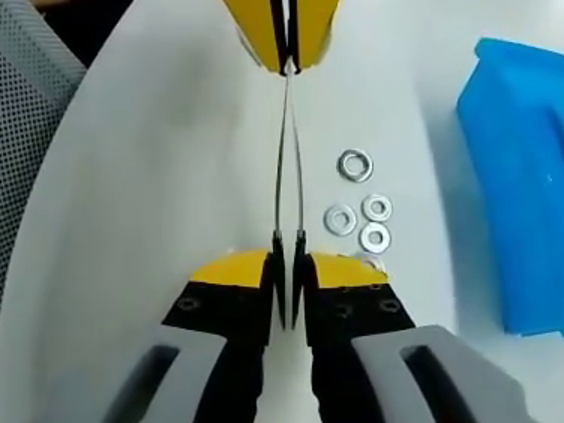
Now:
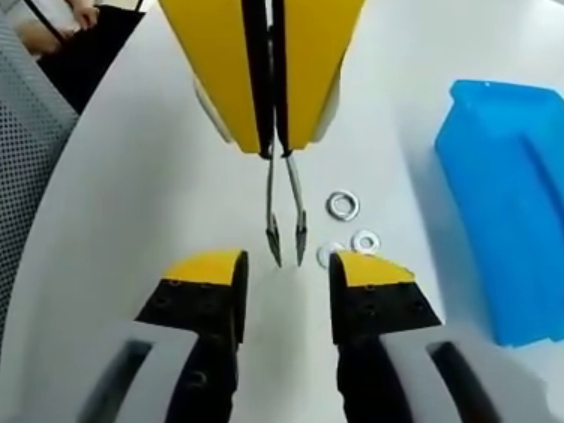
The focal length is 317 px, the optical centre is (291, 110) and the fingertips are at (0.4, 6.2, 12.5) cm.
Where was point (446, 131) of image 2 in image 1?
[468, 92]
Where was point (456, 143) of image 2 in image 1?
[478, 106]
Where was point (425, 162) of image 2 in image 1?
[445, 124]
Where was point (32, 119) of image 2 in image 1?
[38, 74]
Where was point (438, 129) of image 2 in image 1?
[461, 90]
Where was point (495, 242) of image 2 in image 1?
[514, 218]
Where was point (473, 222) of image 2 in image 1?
[491, 195]
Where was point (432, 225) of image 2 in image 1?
[449, 193]
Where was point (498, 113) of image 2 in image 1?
[524, 78]
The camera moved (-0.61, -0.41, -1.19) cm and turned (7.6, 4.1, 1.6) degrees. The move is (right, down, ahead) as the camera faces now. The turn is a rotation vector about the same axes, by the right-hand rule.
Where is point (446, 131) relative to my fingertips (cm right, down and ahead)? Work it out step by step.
Same point in image 1: (468, 92)
Lens distortion: too large to triangulate
Estimated depth ≈ 19.4 cm
Right of the camera ≈ 10.3 cm
Down from the camera ≈ 1.4 cm
Offset = (right, down, depth) − fingertips = (10.3, 1.4, 19.4) − (0.4, 6.2, 12.5) = (9.9, -4.8, 6.9) cm
Between the fingers? no
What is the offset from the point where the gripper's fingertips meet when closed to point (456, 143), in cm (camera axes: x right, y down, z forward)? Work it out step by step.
Same point in image 1: (478, 106)
Lens distortion: too large to triangulate
Estimated depth ≈ 18.2 cm
Right of the camera ≈ 10.5 cm
Down from the camera ≈ 2.1 cm
Offset = (right, down, depth) − fingertips = (10.5, 2.1, 18.2) − (0.4, 6.2, 12.5) = (10.1, -4.1, 5.7) cm
Between the fingers? no
